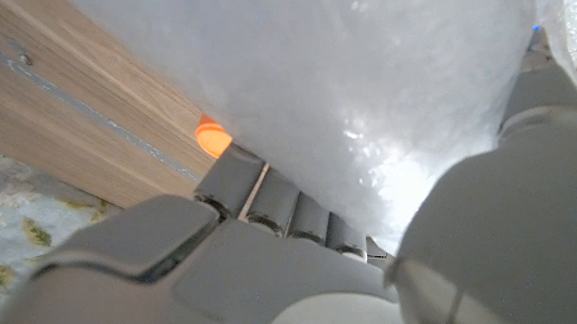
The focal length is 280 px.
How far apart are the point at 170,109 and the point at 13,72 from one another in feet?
0.483

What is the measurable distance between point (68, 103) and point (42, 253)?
275 mm

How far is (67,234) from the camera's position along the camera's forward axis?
0.503 meters

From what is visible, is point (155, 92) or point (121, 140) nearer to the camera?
point (155, 92)

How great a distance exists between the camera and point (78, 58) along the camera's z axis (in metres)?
0.273

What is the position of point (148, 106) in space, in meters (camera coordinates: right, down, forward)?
(-0.136, -0.051, 0.304)

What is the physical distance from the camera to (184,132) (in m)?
0.330

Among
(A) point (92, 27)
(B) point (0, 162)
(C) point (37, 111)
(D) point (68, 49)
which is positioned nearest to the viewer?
(A) point (92, 27)

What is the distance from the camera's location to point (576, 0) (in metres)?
0.137

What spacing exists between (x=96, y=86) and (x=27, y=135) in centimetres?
19.5

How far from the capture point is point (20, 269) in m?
0.457

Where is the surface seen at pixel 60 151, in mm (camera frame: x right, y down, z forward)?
(-307, -12, 431)

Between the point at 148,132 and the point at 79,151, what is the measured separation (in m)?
0.142

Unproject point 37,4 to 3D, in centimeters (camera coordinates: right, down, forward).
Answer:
(-18.0, -10.6, 23.7)

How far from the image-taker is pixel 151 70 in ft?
0.867

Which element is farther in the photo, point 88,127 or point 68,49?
point 88,127

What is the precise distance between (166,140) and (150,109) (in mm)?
48

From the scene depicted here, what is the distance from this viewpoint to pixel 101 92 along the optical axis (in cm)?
30.3

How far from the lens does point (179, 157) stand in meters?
0.376

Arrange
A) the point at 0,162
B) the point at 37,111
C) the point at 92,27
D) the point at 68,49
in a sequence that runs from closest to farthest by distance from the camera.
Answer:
the point at 92,27
the point at 68,49
the point at 37,111
the point at 0,162

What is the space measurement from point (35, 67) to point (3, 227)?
0.955 ft

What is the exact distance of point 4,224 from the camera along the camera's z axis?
1.506ft

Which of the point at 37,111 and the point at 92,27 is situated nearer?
the point at 92,27
